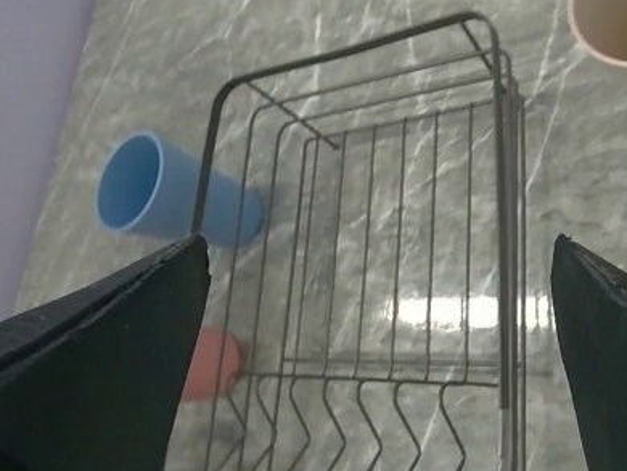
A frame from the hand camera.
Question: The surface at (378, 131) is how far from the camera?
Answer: around 55.1cm

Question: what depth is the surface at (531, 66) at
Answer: around 46.6cm

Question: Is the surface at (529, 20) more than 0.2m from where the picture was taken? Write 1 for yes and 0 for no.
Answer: 1

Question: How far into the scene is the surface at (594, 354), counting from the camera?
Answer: around 11.0cm

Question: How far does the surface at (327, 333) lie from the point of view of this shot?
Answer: around 53.6cm

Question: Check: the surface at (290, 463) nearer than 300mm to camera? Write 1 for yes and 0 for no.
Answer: 0

